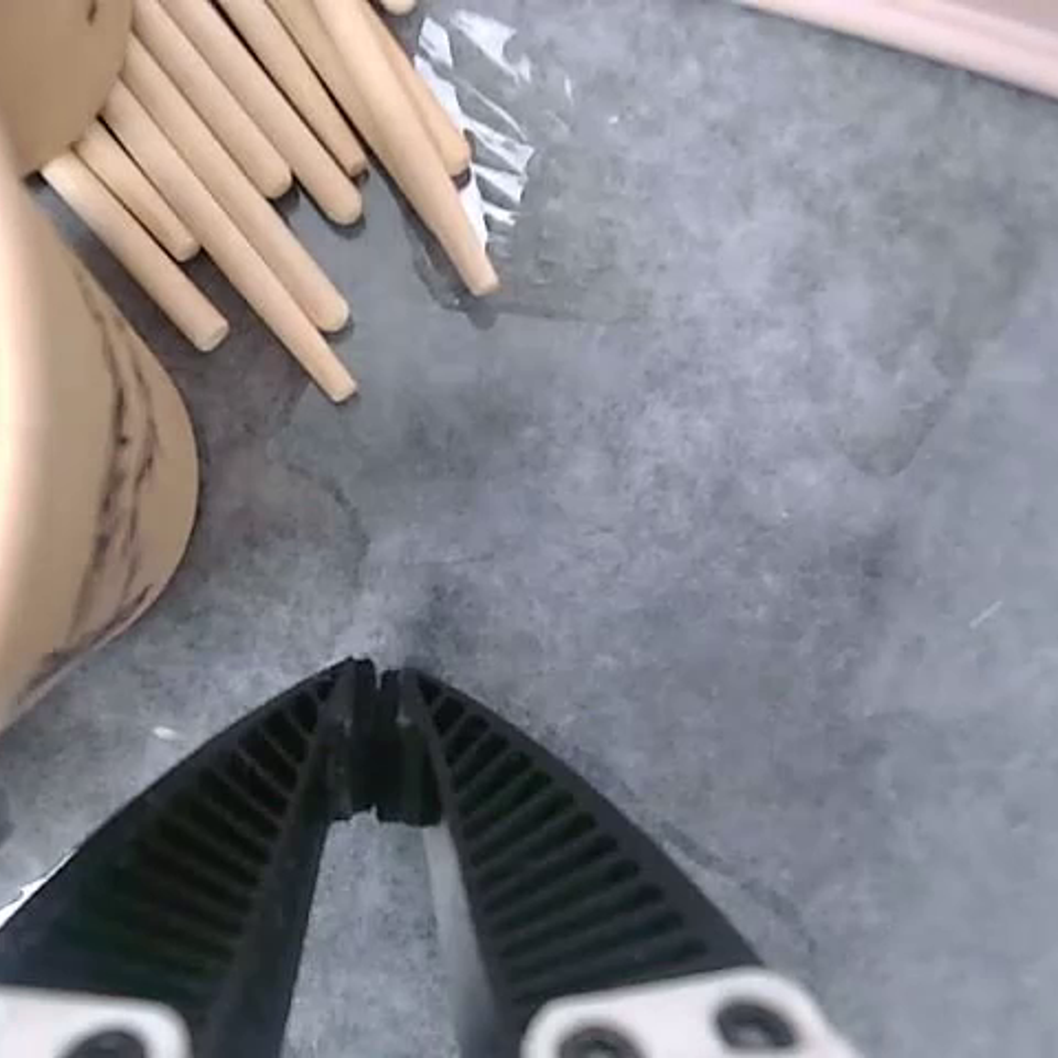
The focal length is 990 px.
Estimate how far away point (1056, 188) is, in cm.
15.4
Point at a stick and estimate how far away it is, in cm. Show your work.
Position in the image: (100, 210)
Opposite edges: (53, 160), (219, 343)
Apparent span = sqrt((219 - 53)**2 + (343 - 160)**2) = 247 px
Real span ~ 3.7 cm
Depth = focal length * real span / apparent span = 990 * 3.7 / 247 = 14.8 cm
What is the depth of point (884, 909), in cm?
14.0
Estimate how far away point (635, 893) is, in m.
0.091
